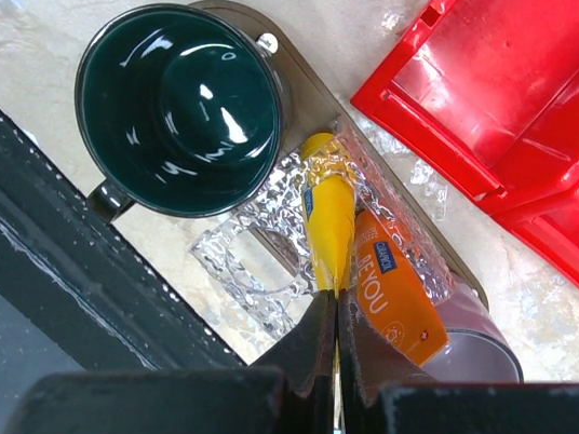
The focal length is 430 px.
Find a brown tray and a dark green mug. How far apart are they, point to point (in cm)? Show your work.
Brown tray: pixel (308, 82), depth ≈ 25.6 cm
Dark green mug: pixel (182, 107), depth ≈ 25.1 cm
Gap across the image ≈ 7.7 cm
Depth gap = 25.6 - 25.1 = 0.5 cm
Total distance = √(gap across the image² + depth gap²) = √(7.7² + 0.5²) = 7.7 cm
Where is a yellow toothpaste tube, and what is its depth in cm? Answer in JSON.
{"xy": [331, 225], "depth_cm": 15.9}
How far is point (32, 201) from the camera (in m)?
0.307
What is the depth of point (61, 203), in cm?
30.8
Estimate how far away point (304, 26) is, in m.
0.267
